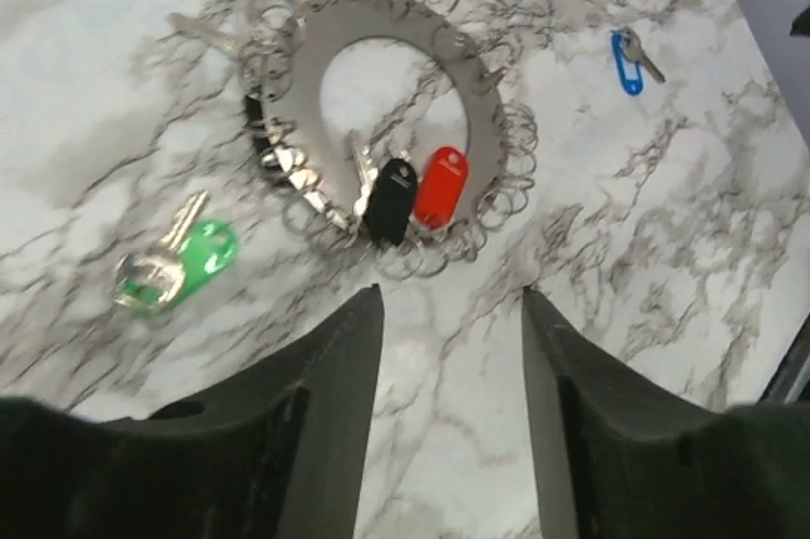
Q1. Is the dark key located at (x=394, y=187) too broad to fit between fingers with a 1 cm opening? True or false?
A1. True

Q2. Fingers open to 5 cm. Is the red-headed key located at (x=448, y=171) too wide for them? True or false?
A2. False

